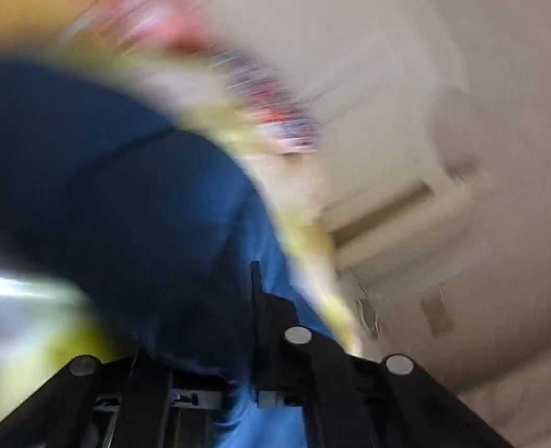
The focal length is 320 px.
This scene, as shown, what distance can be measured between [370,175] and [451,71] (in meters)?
0.447

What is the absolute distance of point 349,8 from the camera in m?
0.862

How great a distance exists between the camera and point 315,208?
0.902m

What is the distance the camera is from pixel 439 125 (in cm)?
91.1

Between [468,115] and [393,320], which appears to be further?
[393,320]

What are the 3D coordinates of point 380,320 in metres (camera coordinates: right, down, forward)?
(0.385, 0.352, 1.111)

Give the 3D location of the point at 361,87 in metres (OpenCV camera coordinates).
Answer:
(0.276, -0.420, 0.935)

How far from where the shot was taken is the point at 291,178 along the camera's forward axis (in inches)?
31.34

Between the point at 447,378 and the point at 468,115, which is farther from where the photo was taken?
the point at 447,378

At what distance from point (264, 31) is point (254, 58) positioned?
105mm

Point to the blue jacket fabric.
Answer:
(116, 189)

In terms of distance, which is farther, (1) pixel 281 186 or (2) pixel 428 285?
(2) pixel 428 285

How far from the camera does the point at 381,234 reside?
100.5cm

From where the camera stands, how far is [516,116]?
81.7 cm

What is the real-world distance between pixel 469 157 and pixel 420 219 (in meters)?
0.265

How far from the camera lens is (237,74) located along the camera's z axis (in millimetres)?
725

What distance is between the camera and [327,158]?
1.020 meters

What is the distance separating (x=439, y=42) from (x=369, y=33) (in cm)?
23.1
